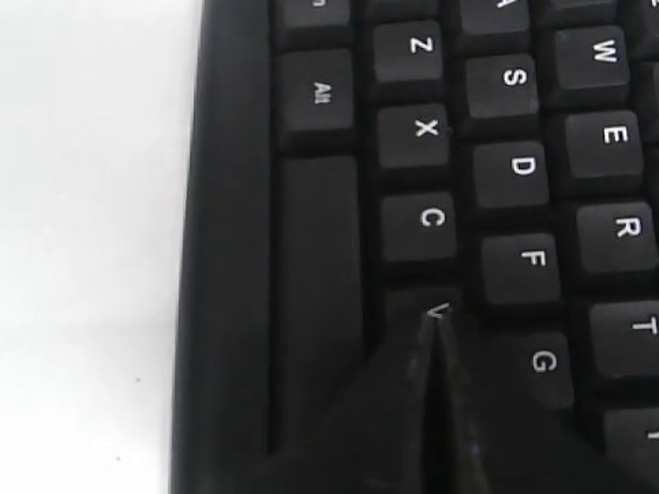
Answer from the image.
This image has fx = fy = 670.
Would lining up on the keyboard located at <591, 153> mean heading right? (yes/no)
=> Yes
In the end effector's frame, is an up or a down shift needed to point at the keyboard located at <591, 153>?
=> Up
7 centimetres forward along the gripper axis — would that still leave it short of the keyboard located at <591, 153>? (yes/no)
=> No
